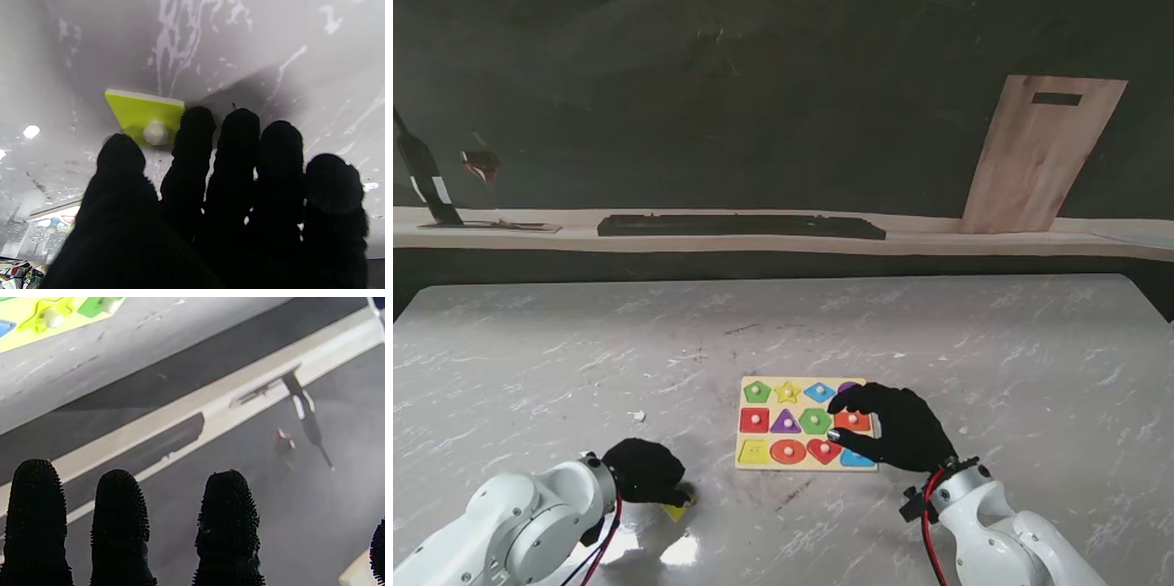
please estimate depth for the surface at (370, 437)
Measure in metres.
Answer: Depth: 1.049 metres.
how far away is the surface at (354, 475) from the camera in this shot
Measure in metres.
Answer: About 0.982 metres from the camera.
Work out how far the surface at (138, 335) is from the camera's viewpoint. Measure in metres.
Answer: That's 0.476 metres.
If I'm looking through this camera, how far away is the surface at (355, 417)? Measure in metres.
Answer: Looks like 1.029 metres.
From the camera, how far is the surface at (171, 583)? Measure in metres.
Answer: 0.626 metres from the camera.
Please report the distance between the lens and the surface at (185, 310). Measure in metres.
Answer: I'd estimate 0.501 metres.
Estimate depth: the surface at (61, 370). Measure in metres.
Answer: The camera is 0.417 metres from the surface at (61, 370).
